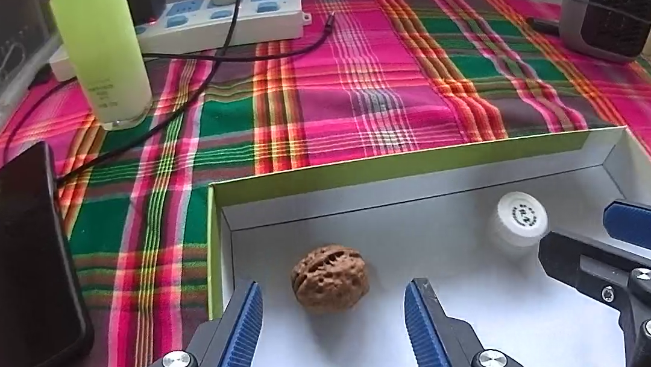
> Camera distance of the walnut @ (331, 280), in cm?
Approximately 13.4 centimeters.
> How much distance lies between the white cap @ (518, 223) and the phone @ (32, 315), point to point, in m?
Looks like 0.239 meters.
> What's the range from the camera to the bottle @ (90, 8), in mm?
I'd say 164 millimeters.
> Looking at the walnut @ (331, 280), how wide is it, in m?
Close to 0.029 meters.
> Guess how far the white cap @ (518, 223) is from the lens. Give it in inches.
6.1 inches from the camera.
